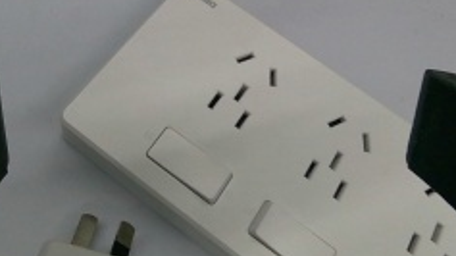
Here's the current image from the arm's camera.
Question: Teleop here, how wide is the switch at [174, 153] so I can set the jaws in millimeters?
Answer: I'd put it at 12 mm.

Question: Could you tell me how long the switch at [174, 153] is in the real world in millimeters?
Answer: About 28 mm.

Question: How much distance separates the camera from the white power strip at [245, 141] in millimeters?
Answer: The camera is 155 mm from the white power strip at [245, 141].

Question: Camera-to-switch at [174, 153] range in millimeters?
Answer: About 149 mm from the camera.

